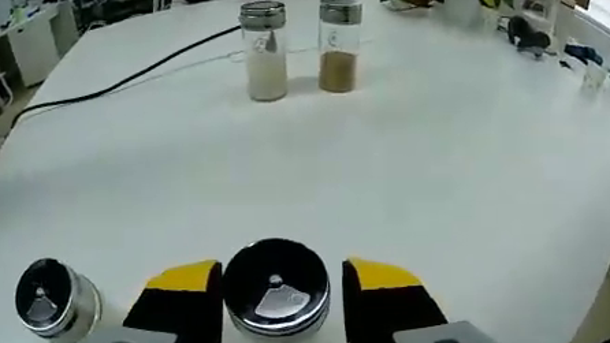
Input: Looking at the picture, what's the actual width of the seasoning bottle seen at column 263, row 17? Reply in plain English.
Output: A grasp on the seasoning bottle seen at column 263, row 17 requires a jaw opening of about 4.9 cm.
